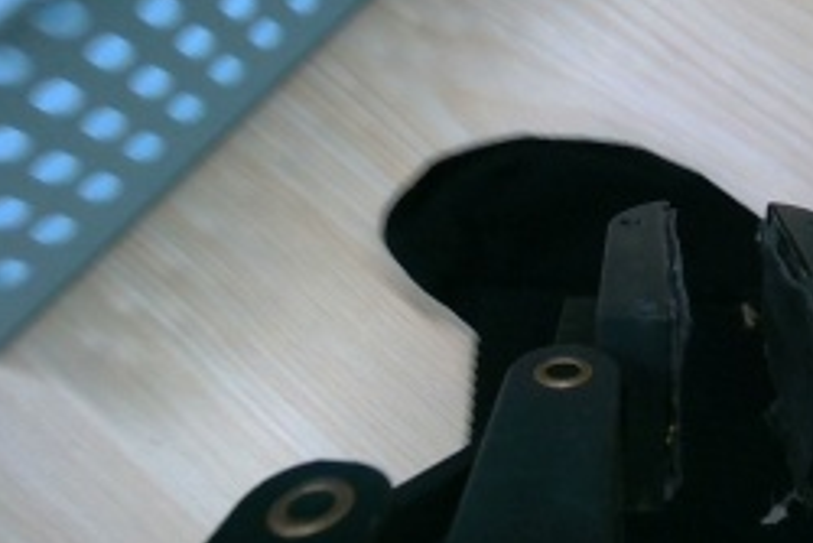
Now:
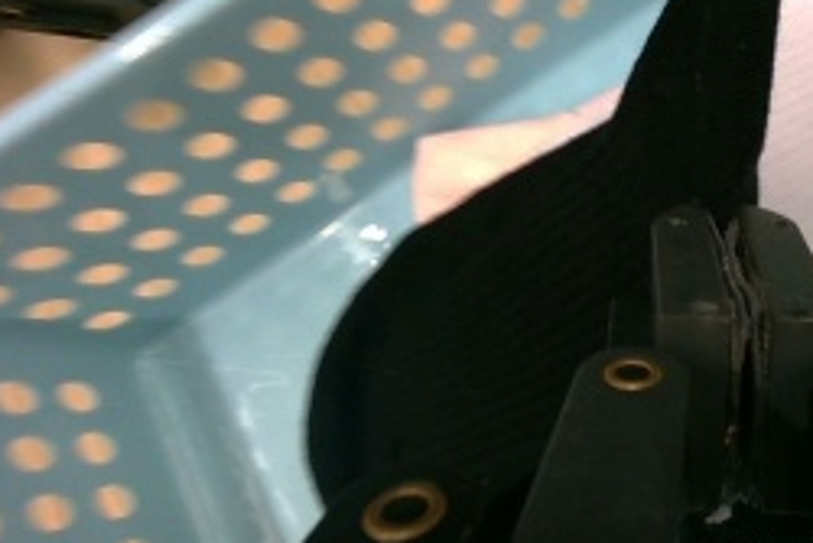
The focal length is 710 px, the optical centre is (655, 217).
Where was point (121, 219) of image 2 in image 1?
out of view
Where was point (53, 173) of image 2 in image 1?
out of view
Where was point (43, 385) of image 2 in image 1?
out of view
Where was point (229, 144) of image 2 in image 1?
out of view
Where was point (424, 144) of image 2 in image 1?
out of view
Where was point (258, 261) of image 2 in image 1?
out of view
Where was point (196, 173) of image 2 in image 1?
out of view
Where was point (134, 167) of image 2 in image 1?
out of view
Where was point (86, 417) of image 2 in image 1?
out of view
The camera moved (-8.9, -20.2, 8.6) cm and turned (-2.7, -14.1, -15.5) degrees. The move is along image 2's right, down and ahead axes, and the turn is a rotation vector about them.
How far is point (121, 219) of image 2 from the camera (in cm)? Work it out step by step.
Same point in image 1: out of view, so can't triangulate
Estimated depth: about 16.1 cm
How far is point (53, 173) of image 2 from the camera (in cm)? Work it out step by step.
Same point in image 1: out of view, so can't triangulate
Estimated depth: about 14.2 cm
